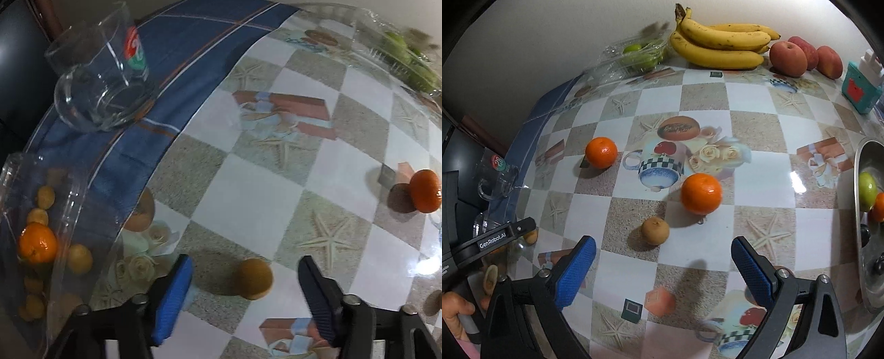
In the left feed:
1. pixel (373,68) vs pixel (327,124), which is further away
Format: JSON
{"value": "pixel (373,68)"}
2. Looking at this photo, what's the depth of pixel (387,59) (inches)? Format: JSON
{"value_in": 8.2}
3. the depth at the small brown fruit seen at (252,279) (inches)? Format: JSON
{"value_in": 4.5}
4. How much more distant than pixel (307,190) is pixel (380,82) (inches)? Format: JSON
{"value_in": 1.6}
5. pixel (351,194) vs pixel (395,110), which is further away
Format: JSON
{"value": "pixel (395,110)"}
6. What's the length of the vector from pixel (380,82) to pixel (307,190) (inches)? Format: JSON
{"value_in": 7.9}
